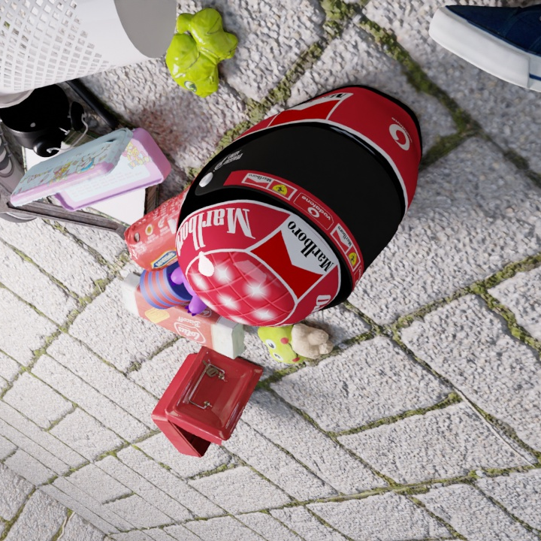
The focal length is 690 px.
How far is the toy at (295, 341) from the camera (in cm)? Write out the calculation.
Opposite edges: (263, 343), (329, 337)
Real size: about 10.2 cm
Size in the image = sqrt((329 - 263)^2 + (343 - 337)^2) = 66 px
Depth = focal length * real size / size in the image = 690 * 10.2 / 66 = 106.6 cm
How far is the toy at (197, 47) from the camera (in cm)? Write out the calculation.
Opposite edges: (216, 10), (180, 86)
Real size: about 9.2 cm
Size in the image = sqrt((216 - 180)^2 + (86 - 10)^2) = 84 px
Depth = focal length * real size / size in the image = 690 * 9.2 / 84 = 75.6 cm
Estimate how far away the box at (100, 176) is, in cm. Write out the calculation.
Opposite edges: (10, 201), (170, 165)
Real size: about 23.1 cm
Size in the image = sqrt((170 - 10)^2 + (201 - 165)^2) = 164 px
Depth = focal length * real size / size in the image = 690 * 23.1 / 164 = 97.2 cm
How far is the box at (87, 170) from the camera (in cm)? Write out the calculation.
Opposite edges: (10, 202), (164, 154)
Real size: about 20.7 cm
Size in the image = sqrt((164 - 10)^2 + (202 - 154)^2) = 161 px
Depth = focal length * real size / size in the image = 690 * 20.7 / 161 = 88.7 cm
